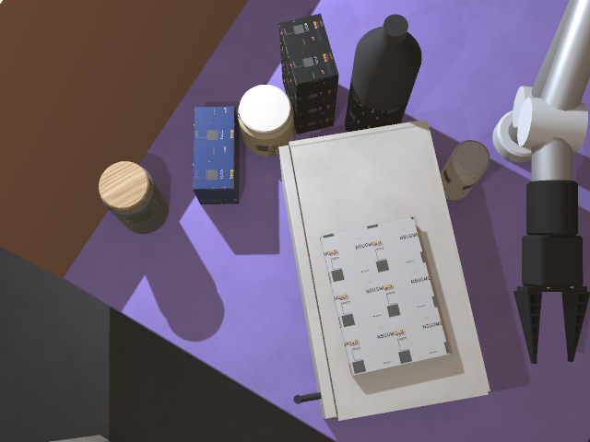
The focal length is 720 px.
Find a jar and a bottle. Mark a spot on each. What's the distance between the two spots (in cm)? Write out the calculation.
Jar: at (133, 197), depth ≈ 99.1 cm
Bottle: at (383, 75), depth ≈ 91.8 cm
Gap in the image plane ≈ 37.0 cm
Depth gap = 99.1 − 91.8 = 7.3 cm
Distance = √(gap in the image plane² + depth gap²) = √(37.0² + 7.3²) = 37.7 cm
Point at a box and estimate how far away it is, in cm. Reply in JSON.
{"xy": [309, 73], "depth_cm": 98.7}
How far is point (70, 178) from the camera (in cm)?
133.3
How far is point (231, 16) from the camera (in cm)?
165.9
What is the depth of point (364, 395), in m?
0.870
